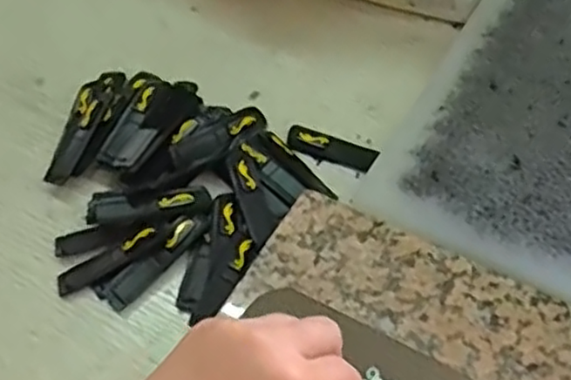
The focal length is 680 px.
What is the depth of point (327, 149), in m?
0.50
